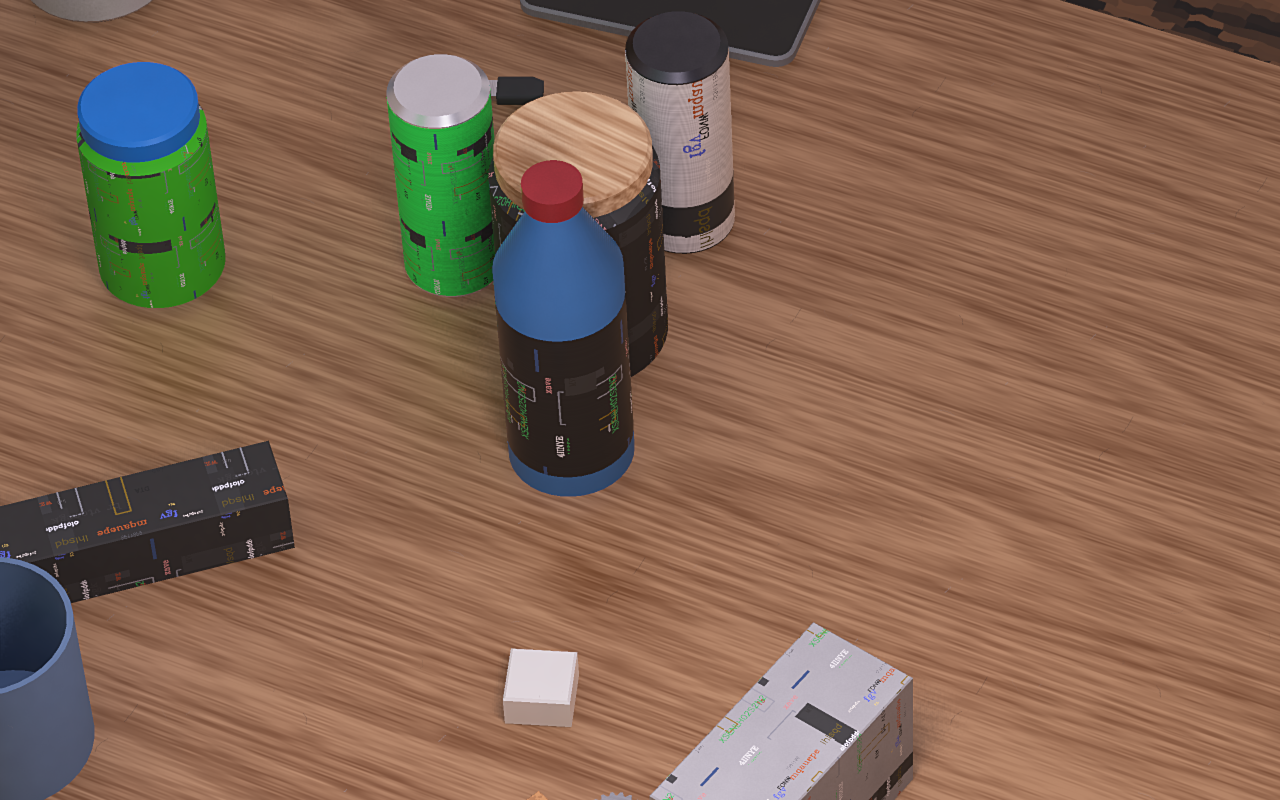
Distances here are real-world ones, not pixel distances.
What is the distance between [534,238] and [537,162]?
85 mm

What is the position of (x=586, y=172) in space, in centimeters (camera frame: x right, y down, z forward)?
(-2.7, -11.4, 259.3)

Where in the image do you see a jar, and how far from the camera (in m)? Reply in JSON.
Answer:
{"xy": [150, 185], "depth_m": 2.660}

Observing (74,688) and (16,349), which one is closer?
(74,688)

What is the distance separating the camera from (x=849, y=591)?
258.8 centimetres

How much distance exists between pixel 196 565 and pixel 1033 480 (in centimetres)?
42.5

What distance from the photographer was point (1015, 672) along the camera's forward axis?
8.365ft

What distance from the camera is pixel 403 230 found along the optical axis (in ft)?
8.897

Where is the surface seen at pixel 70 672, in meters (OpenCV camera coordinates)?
(-0.272, 0.130, 2.485)

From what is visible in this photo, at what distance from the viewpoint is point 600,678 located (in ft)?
8.390

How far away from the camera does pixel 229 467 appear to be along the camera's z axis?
260.7 cm

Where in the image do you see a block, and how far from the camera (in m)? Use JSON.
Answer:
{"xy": [541, 687], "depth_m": 2.529}

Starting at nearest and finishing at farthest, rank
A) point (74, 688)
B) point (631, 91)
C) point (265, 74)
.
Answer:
point (74, 688), point (631, 91), point (265, 74)

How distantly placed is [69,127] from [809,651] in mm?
599

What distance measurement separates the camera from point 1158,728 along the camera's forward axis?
8.277 ft

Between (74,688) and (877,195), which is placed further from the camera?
(877,195)

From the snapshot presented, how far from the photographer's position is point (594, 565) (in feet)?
8.550

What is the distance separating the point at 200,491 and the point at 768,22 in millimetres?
461

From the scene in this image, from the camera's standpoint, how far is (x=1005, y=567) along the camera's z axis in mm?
2595
